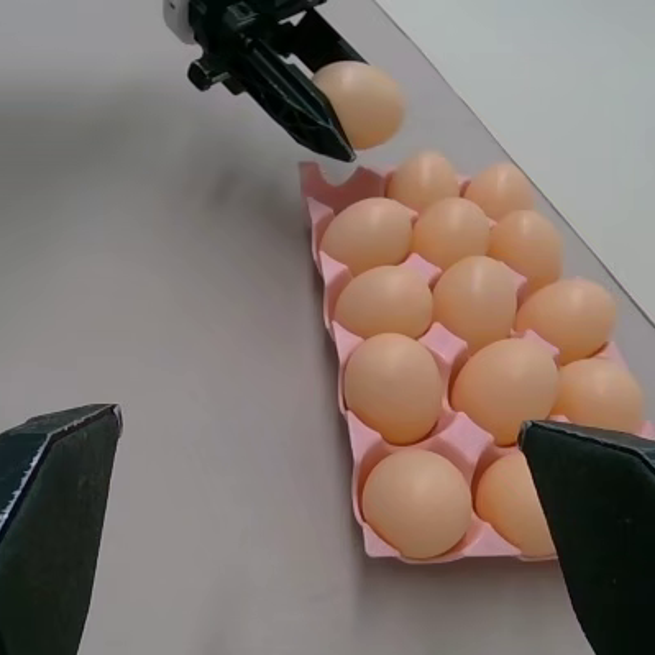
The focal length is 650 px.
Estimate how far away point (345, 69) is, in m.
0.317
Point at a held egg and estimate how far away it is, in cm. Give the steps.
Location: (360, 104)
Endpoints: (337, 62), (389, 138)
Size in pixels = sqrt((389 - 337)**2 + (138 - 62)**2) = 92 px
True size ~ 4.6 cm
Depth = focal length * true size / size in pixels = 650 * 4.6 / 92 = 32.5 cm
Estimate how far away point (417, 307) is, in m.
0.278
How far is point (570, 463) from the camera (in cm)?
9.0
